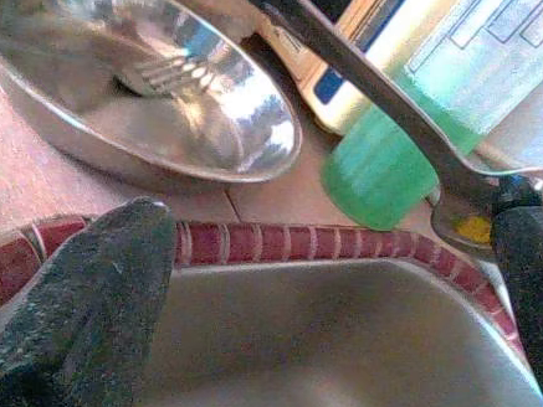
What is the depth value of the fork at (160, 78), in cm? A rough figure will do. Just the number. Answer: 27
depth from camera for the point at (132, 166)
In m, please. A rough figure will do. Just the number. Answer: 0.19
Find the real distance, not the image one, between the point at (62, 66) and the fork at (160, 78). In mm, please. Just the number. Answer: 54
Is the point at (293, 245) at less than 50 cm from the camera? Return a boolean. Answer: true
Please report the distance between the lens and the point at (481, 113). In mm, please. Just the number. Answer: 250
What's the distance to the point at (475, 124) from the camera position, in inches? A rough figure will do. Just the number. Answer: 10
